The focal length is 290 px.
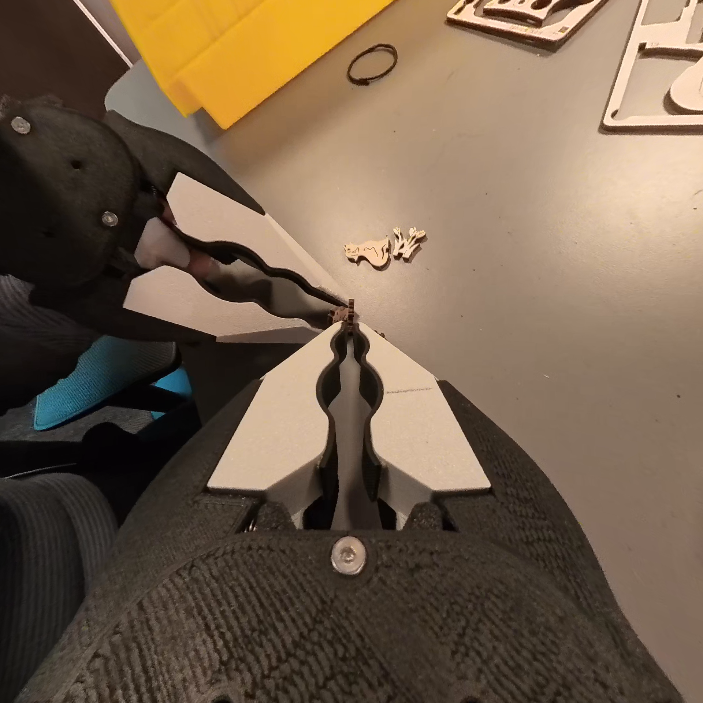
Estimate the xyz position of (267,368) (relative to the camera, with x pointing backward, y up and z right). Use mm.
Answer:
(-184, -11, -52)

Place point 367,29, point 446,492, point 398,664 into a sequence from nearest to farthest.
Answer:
point 398,664, point 446,492, point 367,29

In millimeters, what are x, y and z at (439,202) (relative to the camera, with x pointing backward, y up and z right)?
(-176, 89, 53)

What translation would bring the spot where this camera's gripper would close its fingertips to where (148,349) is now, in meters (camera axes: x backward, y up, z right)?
(-0.187, -0.012, -0.234)

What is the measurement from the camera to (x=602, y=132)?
15.5cm

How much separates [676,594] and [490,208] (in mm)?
179

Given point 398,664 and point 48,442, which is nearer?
point 398,664

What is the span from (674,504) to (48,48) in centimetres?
283.2

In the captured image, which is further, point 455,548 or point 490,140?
point 490,140

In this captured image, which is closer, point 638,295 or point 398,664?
point 398,664

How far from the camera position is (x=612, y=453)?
11.9 cm

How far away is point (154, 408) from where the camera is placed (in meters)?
0.485

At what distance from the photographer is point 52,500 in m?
0.227

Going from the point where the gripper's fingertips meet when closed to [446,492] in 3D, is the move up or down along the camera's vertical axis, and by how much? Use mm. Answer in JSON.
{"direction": "down", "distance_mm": 44}

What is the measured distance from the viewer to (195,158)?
0.134m

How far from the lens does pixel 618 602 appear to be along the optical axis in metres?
0.106

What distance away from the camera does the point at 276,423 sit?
0.265 ft

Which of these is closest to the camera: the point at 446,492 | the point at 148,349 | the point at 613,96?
the point at 446,492

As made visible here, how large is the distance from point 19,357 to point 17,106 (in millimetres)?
191

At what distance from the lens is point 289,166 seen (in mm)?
228

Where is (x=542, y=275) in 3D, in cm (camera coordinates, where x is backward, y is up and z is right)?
(-14.6, 3.7, 9.4)

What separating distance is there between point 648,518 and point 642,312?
83 mm

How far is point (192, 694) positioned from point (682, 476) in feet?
0.529

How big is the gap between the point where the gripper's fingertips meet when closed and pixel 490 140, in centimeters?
14.2

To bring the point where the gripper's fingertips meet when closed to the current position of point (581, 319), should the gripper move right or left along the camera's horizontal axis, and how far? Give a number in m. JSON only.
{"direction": "right", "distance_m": 0.106}

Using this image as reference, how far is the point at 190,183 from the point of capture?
0.440 feet

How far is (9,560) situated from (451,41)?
0.443m
